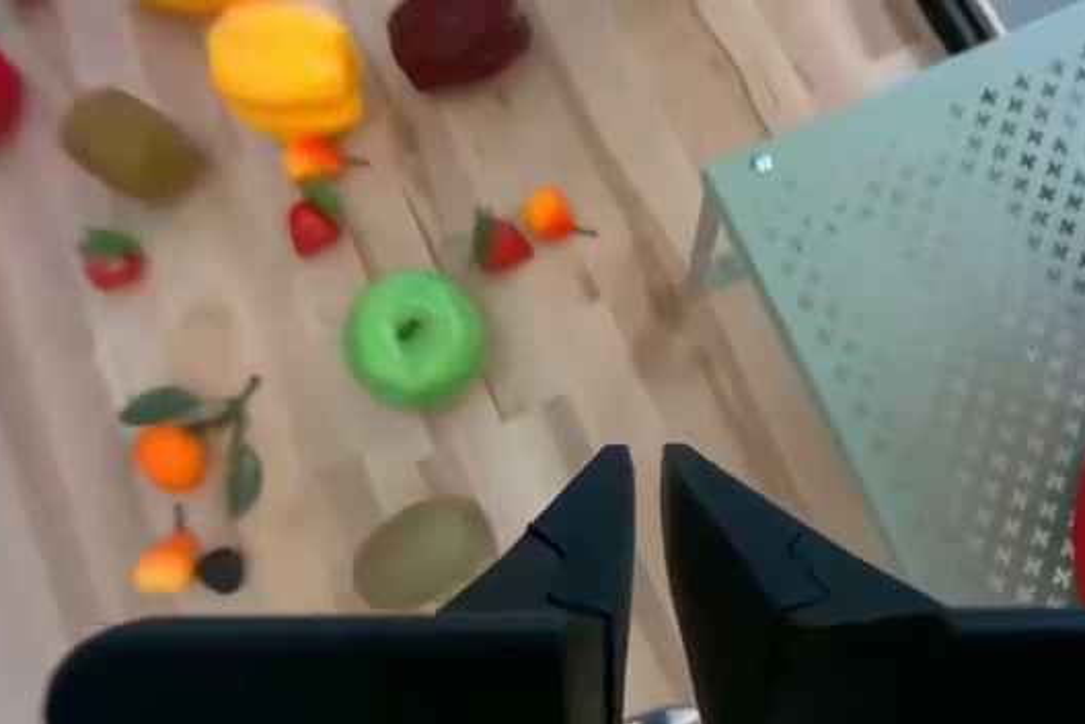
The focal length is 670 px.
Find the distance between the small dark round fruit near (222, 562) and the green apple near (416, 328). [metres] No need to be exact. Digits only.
0.18
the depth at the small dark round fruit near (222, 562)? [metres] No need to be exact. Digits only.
0.38
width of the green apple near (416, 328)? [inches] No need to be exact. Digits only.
3
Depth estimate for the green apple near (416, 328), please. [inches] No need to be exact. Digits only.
14
